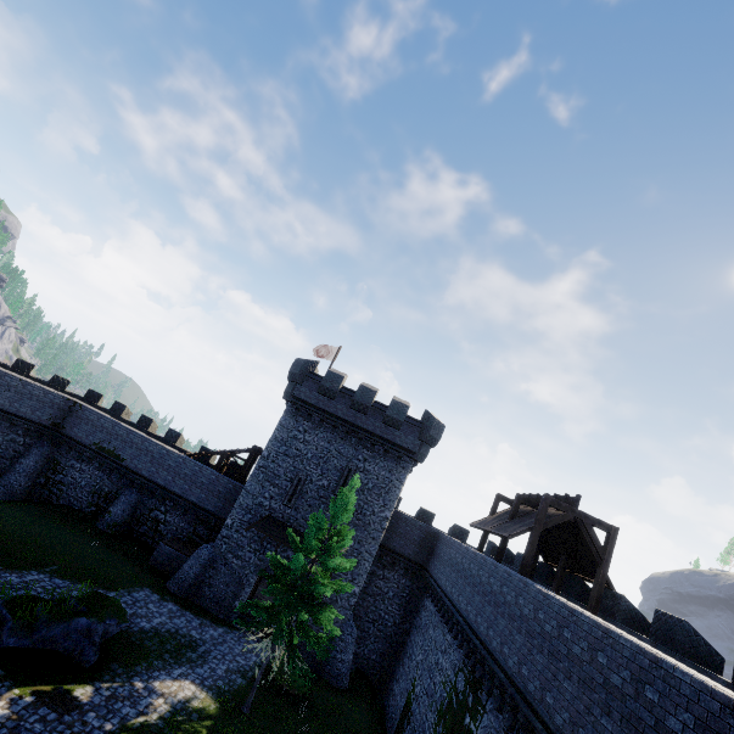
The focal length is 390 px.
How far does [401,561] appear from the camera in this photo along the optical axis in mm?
27818

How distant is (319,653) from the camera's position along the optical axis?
16210mm

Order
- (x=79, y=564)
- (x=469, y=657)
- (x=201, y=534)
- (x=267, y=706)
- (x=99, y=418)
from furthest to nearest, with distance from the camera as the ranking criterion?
(x=99, y=418) → (x=201, y=534) → (x=79, y=564) → (x=267, y=706) → (x=469, y=657)

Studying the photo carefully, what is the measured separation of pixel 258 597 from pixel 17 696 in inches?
687

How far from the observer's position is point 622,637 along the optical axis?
816cm

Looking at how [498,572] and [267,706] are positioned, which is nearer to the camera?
[498,572]

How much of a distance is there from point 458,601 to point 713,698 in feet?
44.4

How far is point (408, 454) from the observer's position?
26805 mm

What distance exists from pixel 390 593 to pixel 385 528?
520 centimetres

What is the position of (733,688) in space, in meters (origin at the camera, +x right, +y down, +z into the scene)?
(8.88, 7.85, 9.66)

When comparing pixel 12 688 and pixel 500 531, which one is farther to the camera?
pixel 500 531

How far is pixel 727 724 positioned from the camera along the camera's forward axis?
18.7 ft

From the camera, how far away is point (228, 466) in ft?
111

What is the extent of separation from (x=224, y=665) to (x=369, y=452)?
1396cm

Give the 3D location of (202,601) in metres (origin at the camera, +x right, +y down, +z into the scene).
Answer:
(-10.21, 14.71, 23.90)

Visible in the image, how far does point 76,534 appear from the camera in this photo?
24.9m

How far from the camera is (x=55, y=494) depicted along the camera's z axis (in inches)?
1163

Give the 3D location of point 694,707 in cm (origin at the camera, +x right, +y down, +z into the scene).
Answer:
(512, 537, 622)

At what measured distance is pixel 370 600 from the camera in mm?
27060

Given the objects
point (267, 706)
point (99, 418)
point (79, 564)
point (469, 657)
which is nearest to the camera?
point (469, 657)

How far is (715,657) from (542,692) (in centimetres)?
609

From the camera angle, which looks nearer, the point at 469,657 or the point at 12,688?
the point at 12,688

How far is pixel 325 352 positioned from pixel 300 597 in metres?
22.1
